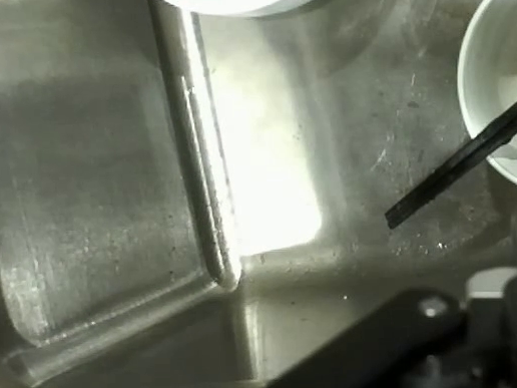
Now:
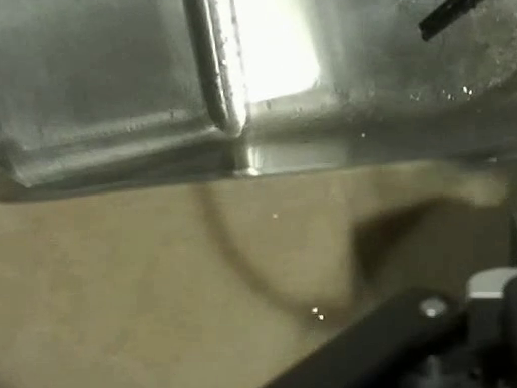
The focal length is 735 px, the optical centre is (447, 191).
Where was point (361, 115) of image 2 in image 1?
[346, 270]
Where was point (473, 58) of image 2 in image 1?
[446, 216]
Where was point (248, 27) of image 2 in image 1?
[241, 187]
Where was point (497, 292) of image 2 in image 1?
on the gripper
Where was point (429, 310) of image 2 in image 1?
on the gripper
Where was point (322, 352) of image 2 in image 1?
on the gripper
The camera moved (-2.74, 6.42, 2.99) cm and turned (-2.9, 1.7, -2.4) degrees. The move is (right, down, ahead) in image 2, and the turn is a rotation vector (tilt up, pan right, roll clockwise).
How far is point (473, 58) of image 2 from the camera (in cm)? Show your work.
Match in image 1: (446, 216)
Lens distortion: small
Corrected for the turn = (446, 216) rotated by (2.9, -1.7, 2.4) degrees = (424, 178)
Shift in y = 178 - 58 = 120 px
Pixels from centre = 178 - 191 = -13 px
Depth = (focal length × move down - pixels from centre × move ahead) / shift = (735 × 6.42 - (-13) × 2.99) / 120 = (4718.7 - (-38.87)) / 120 = 4757.57 / 120 = 39.6 cm
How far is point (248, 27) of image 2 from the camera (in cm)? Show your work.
Match in image 1: (241, 187)
Lens distortion: small
Corrected for the turn = (241, 187) rotated by (2.9, -1.7, 2.4) degrees = (218, 140)
Shift in y = 140 - 27 = 113 px
Pixels from centre = 140 - 191 = -51 px
Depth = (focal length × move down - pixels from centre × move ahead) / shift = (735 × 6.42 - (-51) × 2.99) / 113 = (4718.7 - (-152.49)) / 113 = 4871.19 / 113 = 43.1 cm
